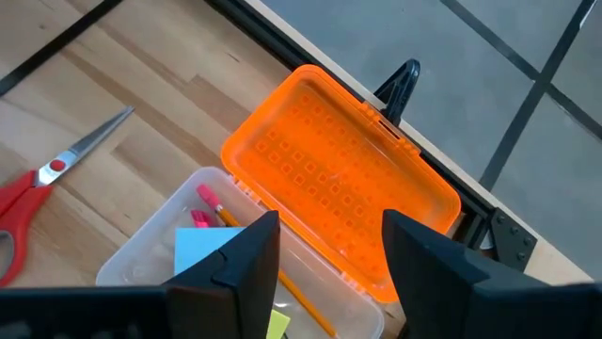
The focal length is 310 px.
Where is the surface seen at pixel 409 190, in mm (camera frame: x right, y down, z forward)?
(113, 22, 338)

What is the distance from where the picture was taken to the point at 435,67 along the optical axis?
4.640 ft

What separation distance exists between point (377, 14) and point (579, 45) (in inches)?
48.69

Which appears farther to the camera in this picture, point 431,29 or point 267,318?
point 431,29

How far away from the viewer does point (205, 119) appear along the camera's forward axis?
1.011ft

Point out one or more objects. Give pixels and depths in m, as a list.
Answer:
- thin pencil (303, 300): 0.294 m
- pink pen (200, 218): 0.280 m

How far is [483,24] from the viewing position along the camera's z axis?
154.2 centimetres

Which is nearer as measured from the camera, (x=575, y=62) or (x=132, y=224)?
(x=132, y=224)

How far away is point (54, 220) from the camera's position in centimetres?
26.1

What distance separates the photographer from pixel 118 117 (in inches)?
11.39

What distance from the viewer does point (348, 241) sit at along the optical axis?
1.039 ft

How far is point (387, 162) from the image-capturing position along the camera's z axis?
1.112 ft

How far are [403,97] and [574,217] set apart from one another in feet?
5.399

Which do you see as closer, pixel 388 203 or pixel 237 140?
pixel 237 140

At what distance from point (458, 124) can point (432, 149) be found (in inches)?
46.19

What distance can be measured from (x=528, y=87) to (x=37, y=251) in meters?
1.926

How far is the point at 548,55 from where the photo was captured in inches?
63.53

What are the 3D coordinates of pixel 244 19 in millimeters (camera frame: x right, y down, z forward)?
(-69, -164, 328)
